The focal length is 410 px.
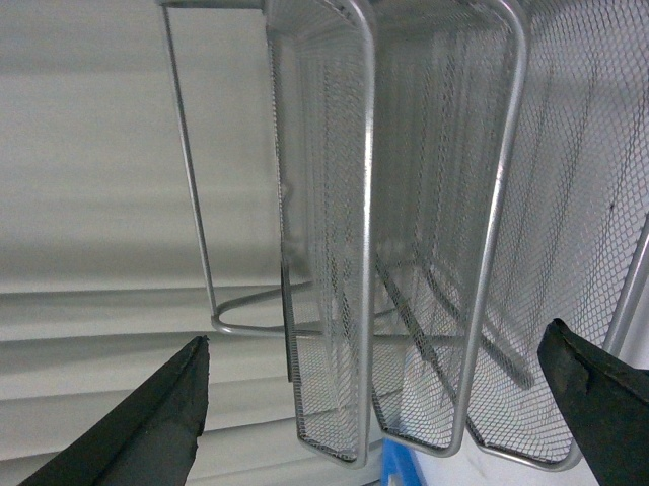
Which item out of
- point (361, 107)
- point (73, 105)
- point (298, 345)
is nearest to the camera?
point (361, 107)

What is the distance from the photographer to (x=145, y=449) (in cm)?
7.6

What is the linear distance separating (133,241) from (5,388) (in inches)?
10.88

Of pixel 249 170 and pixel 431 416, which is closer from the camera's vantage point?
pixel 431 416

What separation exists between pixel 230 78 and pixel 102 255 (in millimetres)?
268

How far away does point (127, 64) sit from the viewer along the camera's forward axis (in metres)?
0.42

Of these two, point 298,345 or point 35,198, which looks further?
point 35,198

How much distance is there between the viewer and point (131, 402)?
7.4 centimetres

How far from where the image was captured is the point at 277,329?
0.40m

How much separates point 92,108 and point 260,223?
0.722ft

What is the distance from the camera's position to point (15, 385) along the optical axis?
21.14 inches

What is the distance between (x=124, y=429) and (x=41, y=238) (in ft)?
1.70

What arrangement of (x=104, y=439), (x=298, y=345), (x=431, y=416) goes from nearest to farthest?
(x=104, y=439) → (x=431, y=416) → (x=298, y=345)

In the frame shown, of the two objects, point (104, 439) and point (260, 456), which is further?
point (260, 456)

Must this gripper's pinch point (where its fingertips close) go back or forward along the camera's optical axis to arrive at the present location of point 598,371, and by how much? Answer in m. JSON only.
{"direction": "back", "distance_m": 0.022}

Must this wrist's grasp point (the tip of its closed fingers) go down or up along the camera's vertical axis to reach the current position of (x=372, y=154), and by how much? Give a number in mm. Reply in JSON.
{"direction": "up", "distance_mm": 58}

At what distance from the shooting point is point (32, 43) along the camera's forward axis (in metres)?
0.41

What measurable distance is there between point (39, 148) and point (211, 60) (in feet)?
0.72

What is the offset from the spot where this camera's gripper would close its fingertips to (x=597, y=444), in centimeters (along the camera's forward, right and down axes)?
(-1.9, 4.8, 1.8)

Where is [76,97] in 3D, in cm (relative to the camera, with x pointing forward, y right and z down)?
(43.0, -26.7, -16.2)

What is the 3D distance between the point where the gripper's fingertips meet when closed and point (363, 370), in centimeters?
9.9

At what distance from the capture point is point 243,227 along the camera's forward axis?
0.49 meters

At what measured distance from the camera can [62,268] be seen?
49.8 centimetres

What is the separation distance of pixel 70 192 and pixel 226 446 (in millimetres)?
442

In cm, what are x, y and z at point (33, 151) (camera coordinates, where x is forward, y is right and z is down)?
(44.7, -32.6, -10.8)

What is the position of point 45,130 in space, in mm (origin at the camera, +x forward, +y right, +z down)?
(439, -308, -130)

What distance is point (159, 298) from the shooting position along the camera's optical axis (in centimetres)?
51.7
